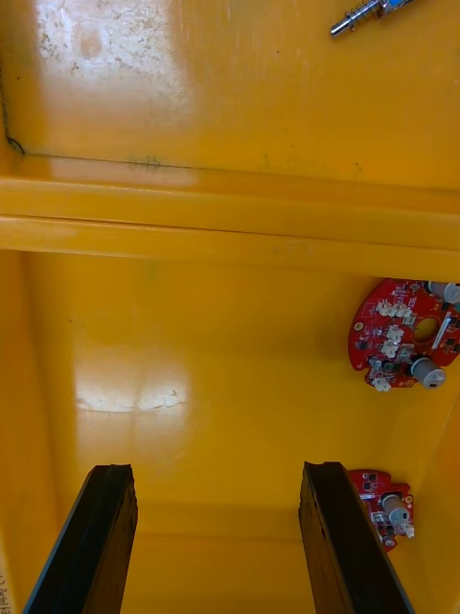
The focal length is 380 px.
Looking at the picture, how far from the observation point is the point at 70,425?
0.282m

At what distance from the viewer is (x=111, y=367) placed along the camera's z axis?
0.859 feet

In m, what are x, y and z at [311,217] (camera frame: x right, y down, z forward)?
(0.038, -0.034, 0.158)

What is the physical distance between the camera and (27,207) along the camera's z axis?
15.5 cm

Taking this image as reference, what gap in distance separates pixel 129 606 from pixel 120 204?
0.313 meters

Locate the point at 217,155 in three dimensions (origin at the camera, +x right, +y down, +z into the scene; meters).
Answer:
(-0.002, -0.079, 0.209)

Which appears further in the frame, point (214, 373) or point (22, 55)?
point (214, 373)

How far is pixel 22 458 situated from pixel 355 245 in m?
0.250

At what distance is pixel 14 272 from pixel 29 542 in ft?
0.658

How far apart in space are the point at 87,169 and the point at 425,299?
0.693 feet

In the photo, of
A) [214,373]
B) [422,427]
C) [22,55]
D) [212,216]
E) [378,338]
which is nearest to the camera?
[212,216]

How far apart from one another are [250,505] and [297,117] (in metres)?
0.295

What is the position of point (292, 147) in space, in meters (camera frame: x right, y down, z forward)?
(0.040, -0.083, 0.208)

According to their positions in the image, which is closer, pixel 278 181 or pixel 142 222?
pixel 142 222

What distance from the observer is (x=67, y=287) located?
23.8cm

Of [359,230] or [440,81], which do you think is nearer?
[359,230]

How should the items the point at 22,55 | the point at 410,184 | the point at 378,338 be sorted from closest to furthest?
1. the point at 22,55
2. the point at 410,184
3. the point at 378,338

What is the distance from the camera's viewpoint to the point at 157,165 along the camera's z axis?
0.692 feet

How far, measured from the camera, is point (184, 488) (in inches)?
12.11

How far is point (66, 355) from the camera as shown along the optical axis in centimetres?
25.8

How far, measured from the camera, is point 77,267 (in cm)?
23.3

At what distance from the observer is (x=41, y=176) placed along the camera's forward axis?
0.165 m

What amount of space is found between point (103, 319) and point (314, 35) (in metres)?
0.201
